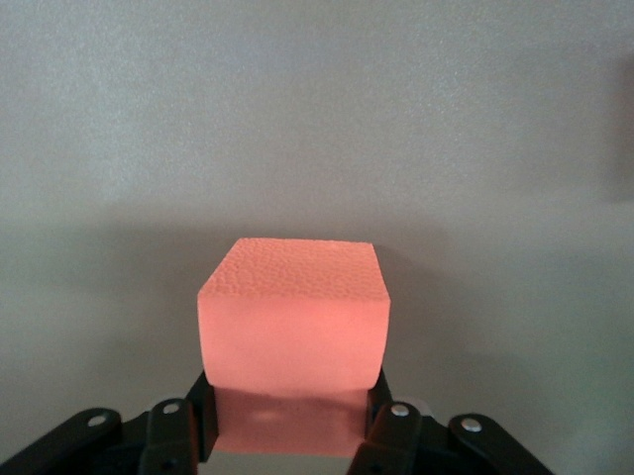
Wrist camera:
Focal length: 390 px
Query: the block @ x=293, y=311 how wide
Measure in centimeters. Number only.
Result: 6.1
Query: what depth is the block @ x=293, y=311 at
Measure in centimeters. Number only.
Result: 12.4
